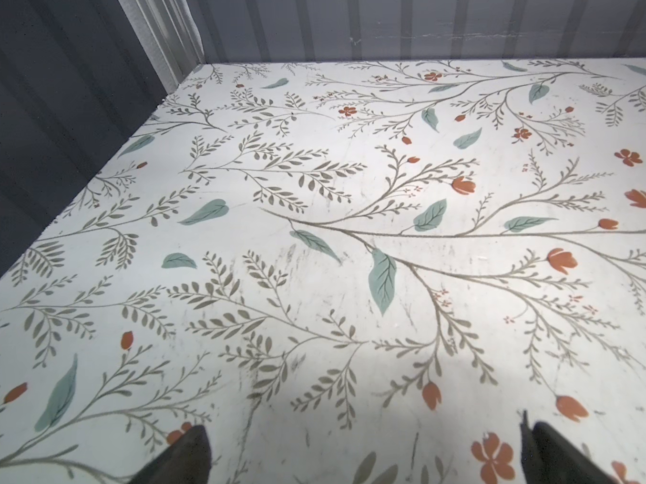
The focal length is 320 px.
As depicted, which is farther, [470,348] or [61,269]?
[61,269]

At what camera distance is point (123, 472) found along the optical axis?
140mm

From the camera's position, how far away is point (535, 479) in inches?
3.08

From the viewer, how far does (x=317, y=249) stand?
0.637ft

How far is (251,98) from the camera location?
32.4 centimetres

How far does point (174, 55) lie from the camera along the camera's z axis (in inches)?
16.15

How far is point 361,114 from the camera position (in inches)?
10.99

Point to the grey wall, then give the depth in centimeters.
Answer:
(503, 12), 31.6 centimeters

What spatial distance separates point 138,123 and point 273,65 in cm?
16.0

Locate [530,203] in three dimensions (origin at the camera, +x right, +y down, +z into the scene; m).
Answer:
(0.131, -0.023, 0.187)

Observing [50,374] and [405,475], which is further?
[50,374]

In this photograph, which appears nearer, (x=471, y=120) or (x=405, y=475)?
(x=405, y=475)

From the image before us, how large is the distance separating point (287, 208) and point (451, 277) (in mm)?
114

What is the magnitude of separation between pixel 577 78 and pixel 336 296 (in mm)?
288

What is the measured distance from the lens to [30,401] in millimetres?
168

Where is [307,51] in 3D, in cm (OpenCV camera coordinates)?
(-1.5, -21.1, 40.0)

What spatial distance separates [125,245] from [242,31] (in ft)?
0.96

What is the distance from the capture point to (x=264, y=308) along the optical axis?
0.18 metres
